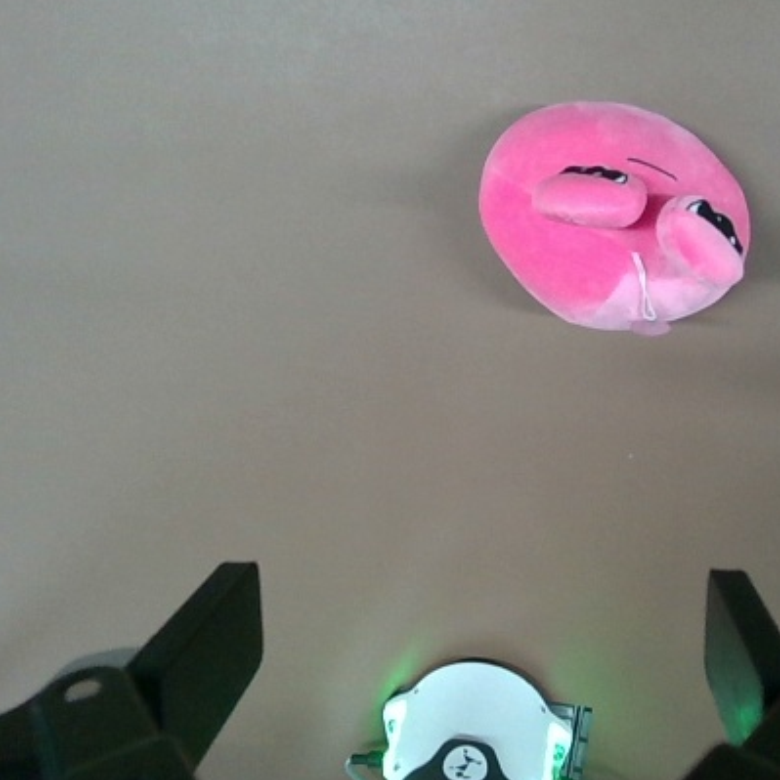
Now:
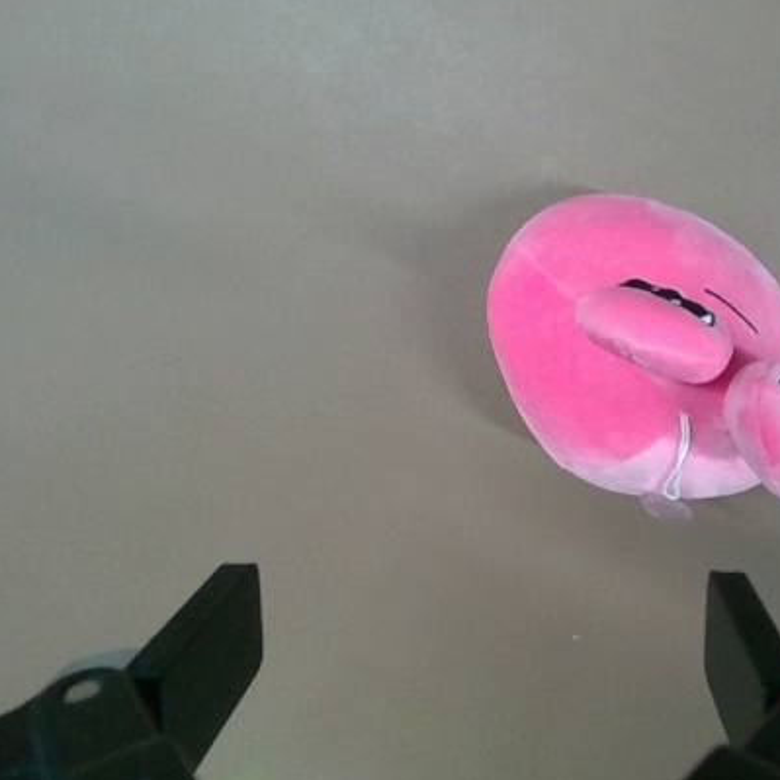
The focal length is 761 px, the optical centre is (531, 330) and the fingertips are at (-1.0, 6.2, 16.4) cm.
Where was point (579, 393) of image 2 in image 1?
[559, 261]
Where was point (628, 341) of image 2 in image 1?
[566, 210]
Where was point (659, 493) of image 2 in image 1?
[642, 318]
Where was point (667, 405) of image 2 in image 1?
[620, 250]
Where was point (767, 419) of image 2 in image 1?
[680, 236]
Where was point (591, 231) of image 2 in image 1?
[536, 139]
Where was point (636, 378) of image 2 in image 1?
[592, 236]
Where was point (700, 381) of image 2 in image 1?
[627, 224]
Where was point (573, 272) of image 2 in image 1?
[531, 174]
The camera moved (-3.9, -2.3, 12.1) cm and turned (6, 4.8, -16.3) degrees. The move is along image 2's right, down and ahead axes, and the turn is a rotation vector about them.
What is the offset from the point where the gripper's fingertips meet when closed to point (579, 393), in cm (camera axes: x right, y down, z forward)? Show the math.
In image 1: (559, 261)
Lens distortion: small
With the camera's turn undone = (559, 261) rotated by (-6, -4.8, 16.3) degrees = (503, 341)
Disparity in x = 503 − 579 = -76 px
Pixels from centre = 503 − 531 = -28 px
Depth = (focal length × move right − pixels from centre × move ahead) ÷ disparity = (761 × (-3.9) − (-28) × 12.1) ÷ (-76) = (-2967.9 − (-338.8)) ÷ (-76) = -2629.1 ÷ (-76) = 34.6 cm
Right of the camera = (x − centre x) × depth ÷ focal length = (579 − 531) × 34.6 ÷ 761 = 2.2 cm
Down from the camera = (y − centre y) × depth ÷ focal length = (393 − 330) × 34.6 ÷ 761 = 2.9 cm
From the fingertips = (right, down, depth) − fingertips = (2.2, 2.9, 34.6) − (-1.0, 6.2, 16.4) = (3.2, -3.3, 18.2) cm
Between the fingers? no
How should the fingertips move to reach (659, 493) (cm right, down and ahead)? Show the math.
In image 1: (642, 318)
Lens distortion: small
With the camera's turn undone = (642, 318) rotated by (-6, -4.8, 16.3) degrees = (566, 419)
Disparity in x = 566 − 659 = -93 px
Pixels from centre = 566 − 531 = 35 px
Depth = (focal length × move right − pixels from centre × move ahead) ÷ disparity = (761 × (-3.9) − 35 × 12.1) ÷ (-93) = (-2967.9 − 423.5) ÷ (-93) = -3391.4 ÷ (-93) = 36.5 cm
Right of the camera = (x − centre x) × depth ÷ focal length = (659 − 531) × 36.5 ÷ 761 = 6.1 cm
Down from the camera = (y − centre y) × depth ÷ focal length = (493 − 330) × 36.5 ÷ 761 = 7.8 cm
From the fingertips = (right, down, depth) − fingertips = (6.1, 7.8, 36.5) − (-1.0, 6.2, 16.4) = (7.1, 1.6, 20.1) cm
Between the fingers? no
